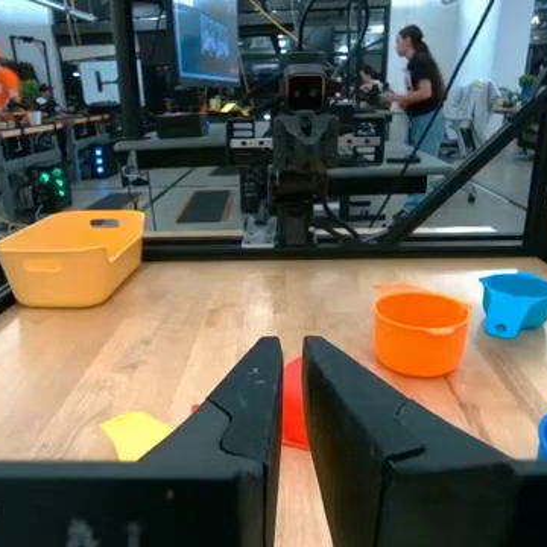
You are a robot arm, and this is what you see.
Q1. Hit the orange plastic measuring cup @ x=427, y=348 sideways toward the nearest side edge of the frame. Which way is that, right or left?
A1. right

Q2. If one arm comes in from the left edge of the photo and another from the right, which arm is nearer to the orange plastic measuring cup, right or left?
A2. right

